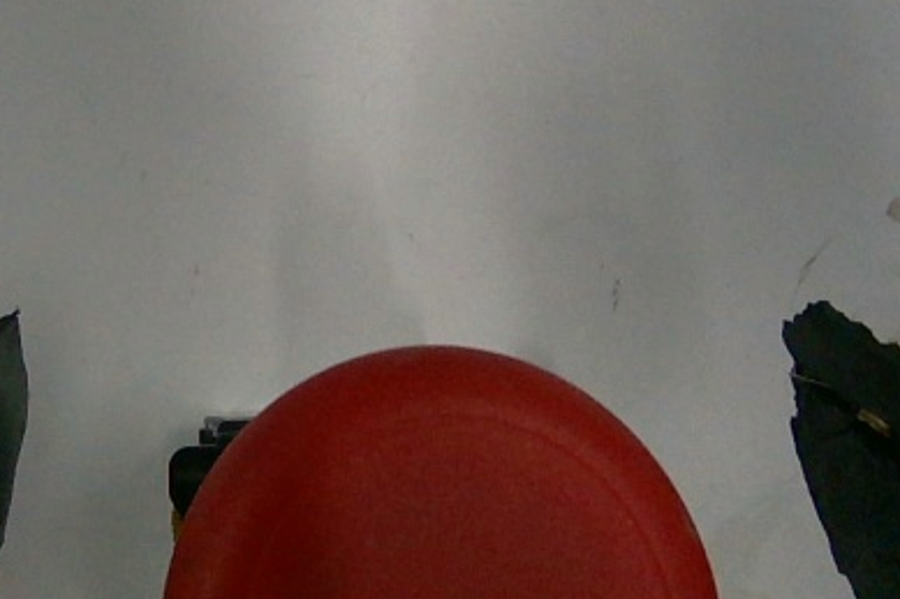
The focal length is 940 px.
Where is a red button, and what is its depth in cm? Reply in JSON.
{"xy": [433, 523], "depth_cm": 6.6}
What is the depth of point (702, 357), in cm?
14.1
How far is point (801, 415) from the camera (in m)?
0.097
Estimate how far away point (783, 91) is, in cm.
15.6
